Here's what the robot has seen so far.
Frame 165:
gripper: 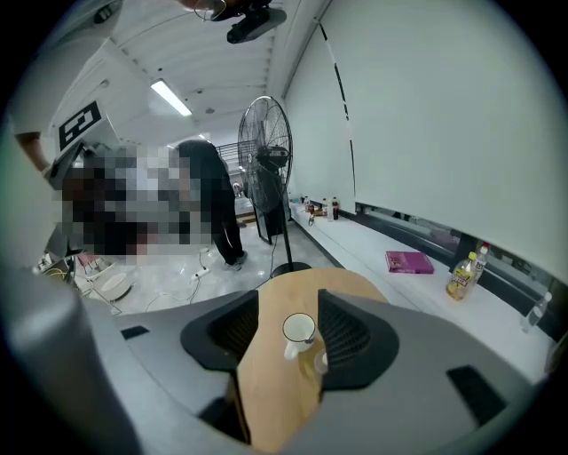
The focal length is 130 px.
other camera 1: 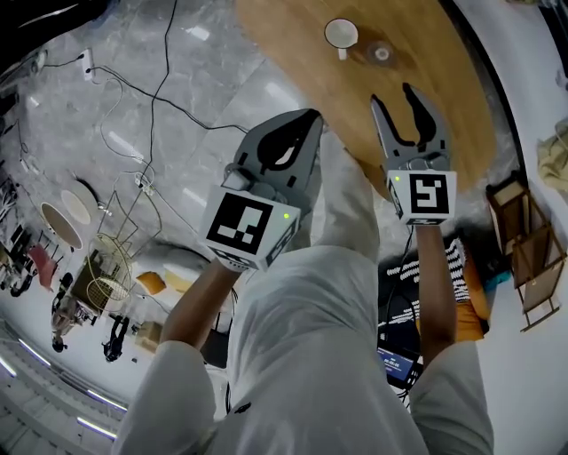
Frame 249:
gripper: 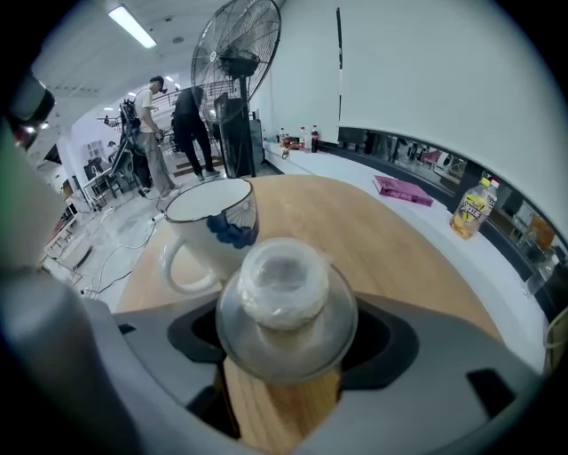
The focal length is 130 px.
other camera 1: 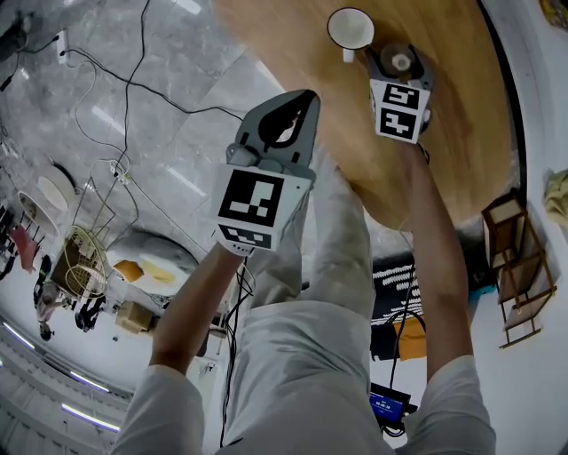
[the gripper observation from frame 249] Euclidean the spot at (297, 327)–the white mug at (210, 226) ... 3.0 inches
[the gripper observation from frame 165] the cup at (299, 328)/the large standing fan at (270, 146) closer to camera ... the cup
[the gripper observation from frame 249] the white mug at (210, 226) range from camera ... 3.1 inches
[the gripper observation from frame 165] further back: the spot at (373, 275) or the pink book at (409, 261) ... the spot at (373, 275)
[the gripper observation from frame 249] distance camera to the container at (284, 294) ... 2.5 inches
